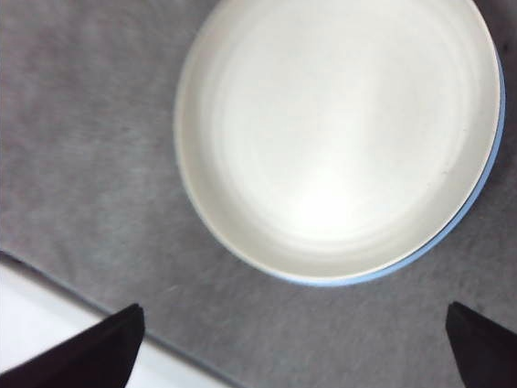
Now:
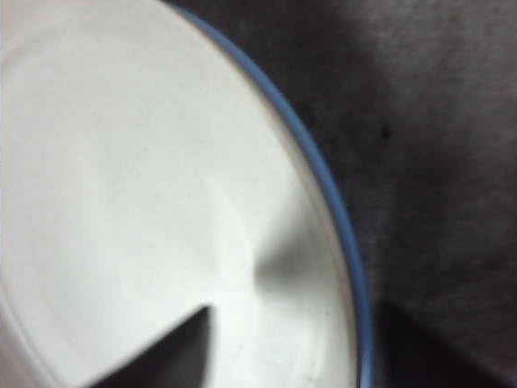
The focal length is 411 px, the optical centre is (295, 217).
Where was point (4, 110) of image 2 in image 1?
[253, 24]
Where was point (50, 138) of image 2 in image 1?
[282, 44]
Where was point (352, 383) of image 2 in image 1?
[485, 152]
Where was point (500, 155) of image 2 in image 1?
out of view
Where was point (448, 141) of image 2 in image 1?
out of view
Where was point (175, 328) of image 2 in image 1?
on the gripper
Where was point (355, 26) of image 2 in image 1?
out of view
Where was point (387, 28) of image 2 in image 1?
out of view
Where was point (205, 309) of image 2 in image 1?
on the gripper
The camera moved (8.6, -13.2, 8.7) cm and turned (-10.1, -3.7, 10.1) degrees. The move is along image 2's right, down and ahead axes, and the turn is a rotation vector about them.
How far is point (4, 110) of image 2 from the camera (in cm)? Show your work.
In image 1: (253, 24)
Lens distortion: small
Corrected for the turn = (253, 24) rotated by (10.1, 3.7, -10.1) degrees = (233, -62)
Shift in x = 233 - 4 = 229 px
Pixels from centre = 233 - 295 = -62 px
Depth = (focal length * move right - pixels from centre * move ahead) / shift = (411 * 8.6 - (-62) * 8.7) / 229 = (3534.6 - (-539.4)) / 229 = 4074 / 229 = 17.8 cm
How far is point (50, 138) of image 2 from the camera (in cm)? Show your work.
In image 1: (282, 44)
Lens distortion: small
Corrected for the turn = (282, 44) rotated by (10.1, 3.7, -10.1) degrees = (269, -45)
Shift in x = 269 - 50 = 219 px
Pixels from centre = 269 - 295 = -26 px
Depth = (focal length * move right - pixels from centre * move ahead) / shift = (411 * 8.6 - (-26) * 8.7) / 219 = (3534.6 - (-226.2)) / 219 = 3760.8 / 219 = 17.2 cm
